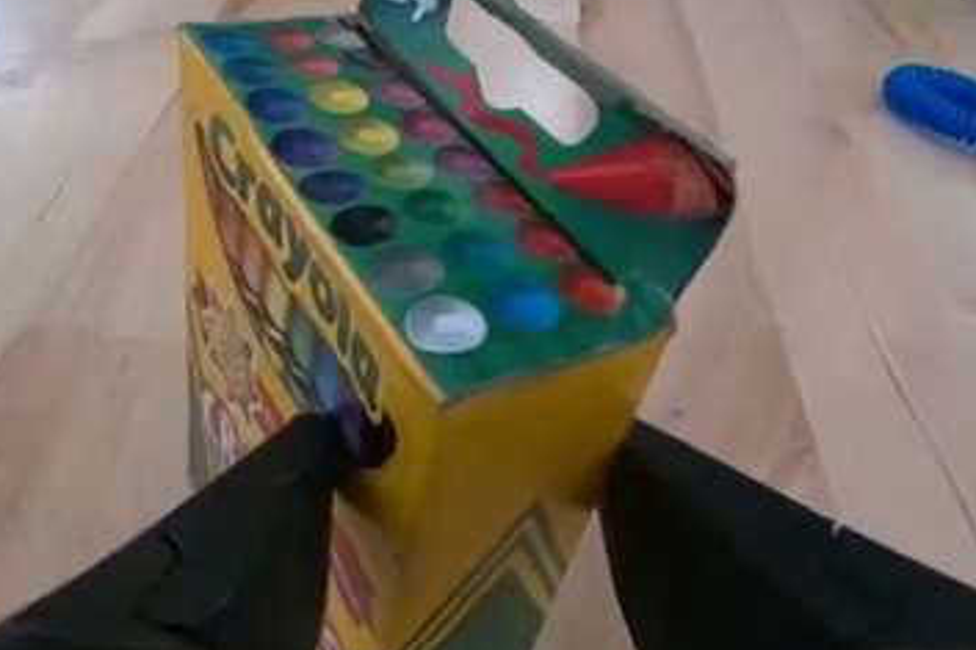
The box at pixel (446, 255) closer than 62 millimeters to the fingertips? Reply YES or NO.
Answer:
YES
